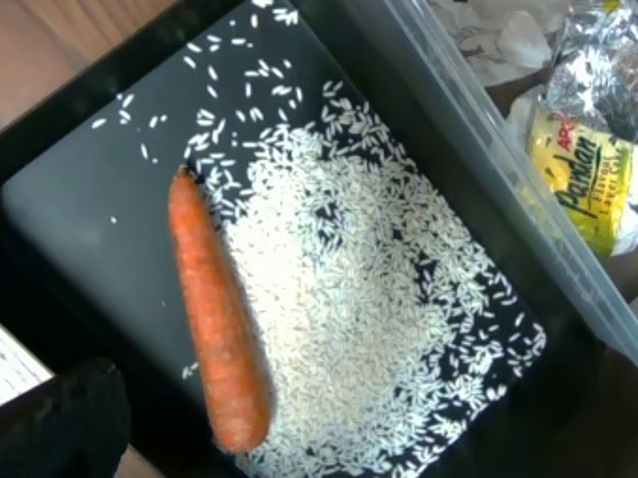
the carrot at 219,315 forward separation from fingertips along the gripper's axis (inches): 6
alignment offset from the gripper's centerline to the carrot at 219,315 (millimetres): 83 left, then 105 down
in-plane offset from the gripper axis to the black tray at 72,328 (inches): 6 left, then 4 down
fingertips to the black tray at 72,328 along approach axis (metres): 0.14
